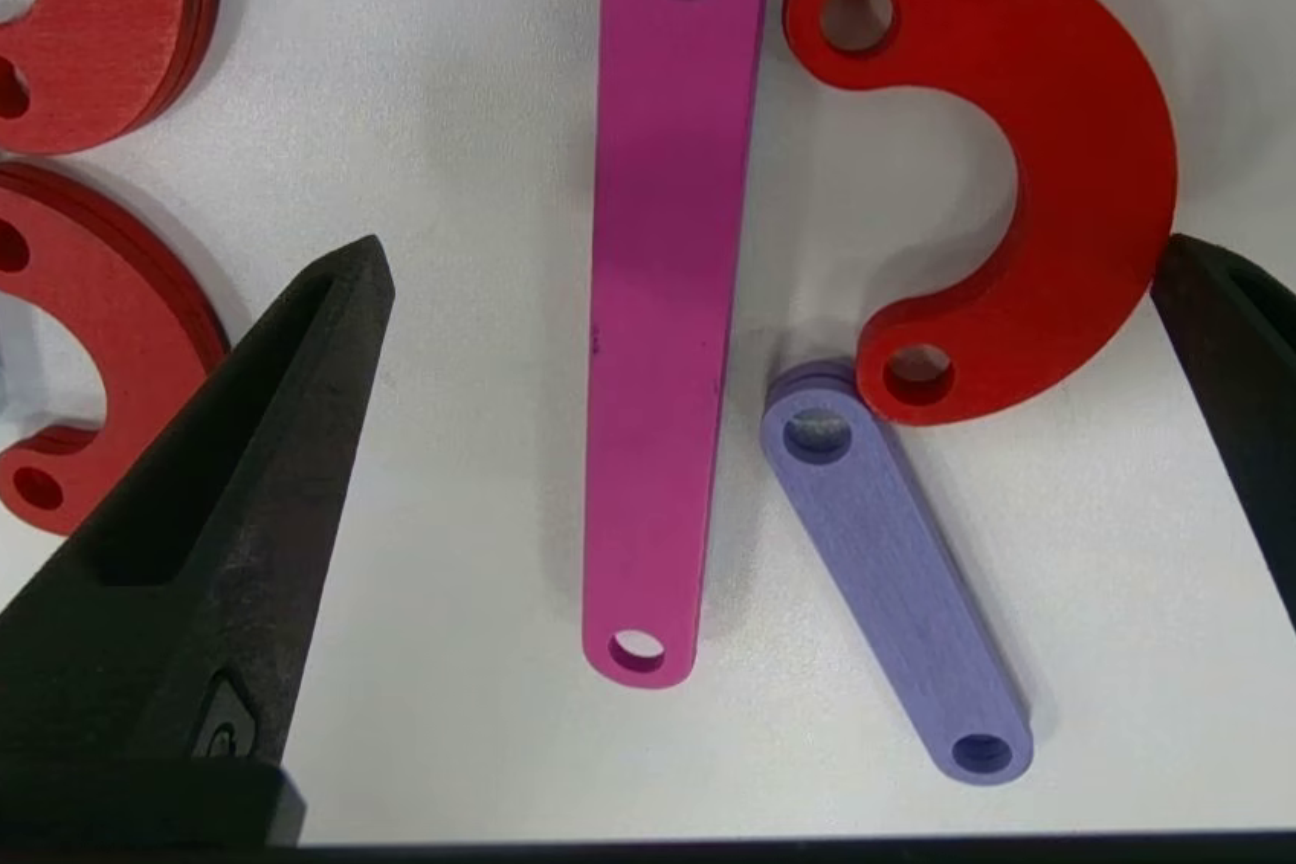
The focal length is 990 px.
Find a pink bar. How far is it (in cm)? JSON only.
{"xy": [678, 40], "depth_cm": 12.2}
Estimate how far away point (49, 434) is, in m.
0.181
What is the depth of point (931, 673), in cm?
16.7
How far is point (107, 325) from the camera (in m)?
0.160
